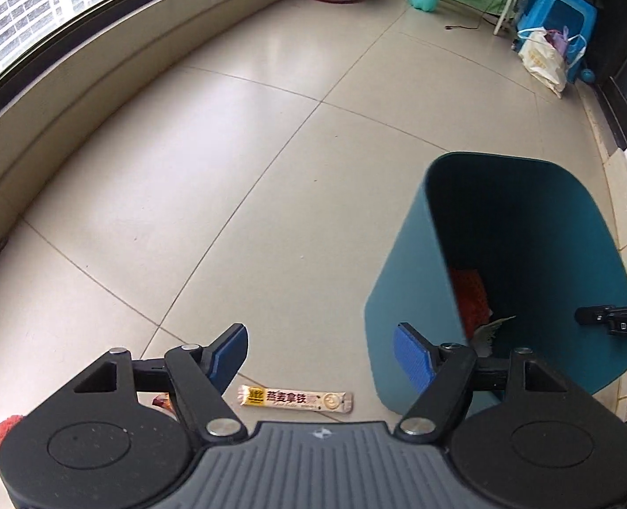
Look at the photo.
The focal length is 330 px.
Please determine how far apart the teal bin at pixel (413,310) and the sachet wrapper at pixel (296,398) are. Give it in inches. Roughly 9.6 in.
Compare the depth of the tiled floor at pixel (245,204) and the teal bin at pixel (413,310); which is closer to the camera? That's the teal bin.
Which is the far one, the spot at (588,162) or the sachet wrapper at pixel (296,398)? It would be the spot at (588,162).
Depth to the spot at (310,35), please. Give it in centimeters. Looks like 85.0 cm.
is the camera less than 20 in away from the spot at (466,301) yes
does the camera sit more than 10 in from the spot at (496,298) yes
